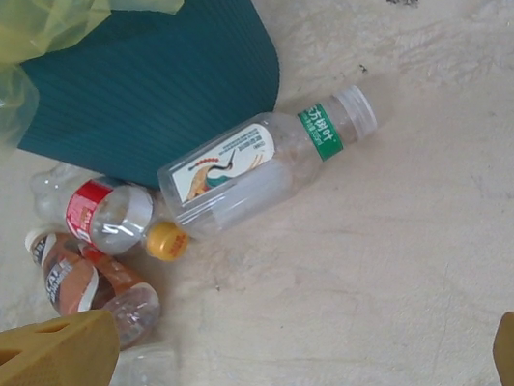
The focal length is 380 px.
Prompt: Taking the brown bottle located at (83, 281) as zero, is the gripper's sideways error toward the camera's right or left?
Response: Right

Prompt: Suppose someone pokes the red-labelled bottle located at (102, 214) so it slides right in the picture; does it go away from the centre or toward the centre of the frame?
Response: Toward the centre

